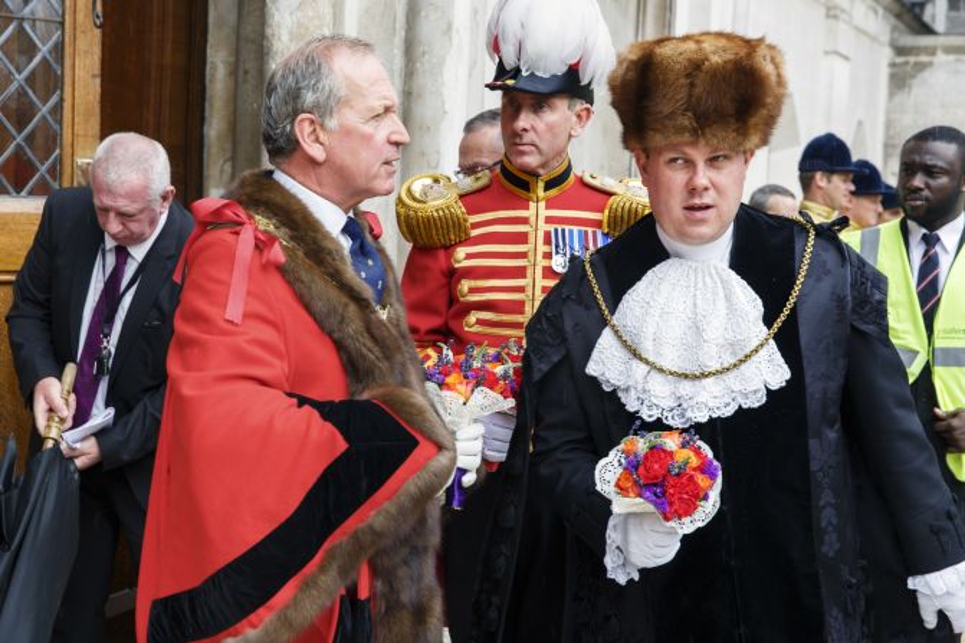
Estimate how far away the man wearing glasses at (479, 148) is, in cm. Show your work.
Edge pixels: (480, 111), (479, 173)
Physical size ≈ 22.5 cm
Apparent size = √((480 - 479)² + (173 - 111)²) = 62 px
Focal length ≈ 1380 px
Distance = focal length · physical size / apparent size = 1380 · 22.5 / 62 = 500.8 cm
